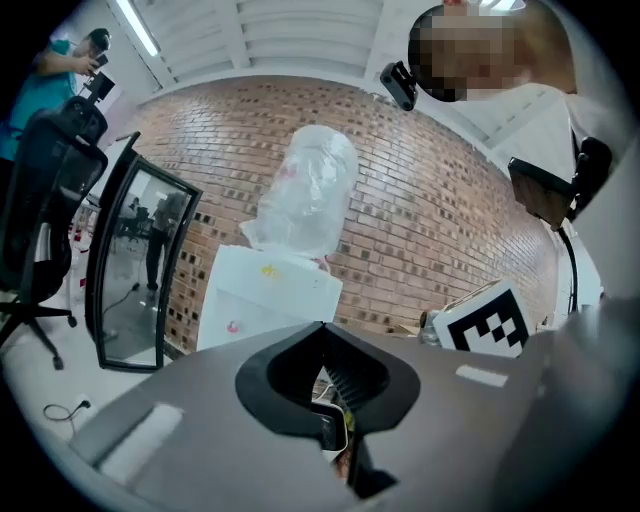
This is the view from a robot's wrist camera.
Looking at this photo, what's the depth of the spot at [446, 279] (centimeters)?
74.5 centimeters
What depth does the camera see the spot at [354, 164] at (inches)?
17.9 inches
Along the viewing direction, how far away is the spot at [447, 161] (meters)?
0.844 meters
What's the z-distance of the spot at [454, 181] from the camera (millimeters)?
826 millimeters
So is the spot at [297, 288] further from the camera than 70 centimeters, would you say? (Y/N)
N
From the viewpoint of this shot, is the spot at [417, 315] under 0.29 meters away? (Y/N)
N
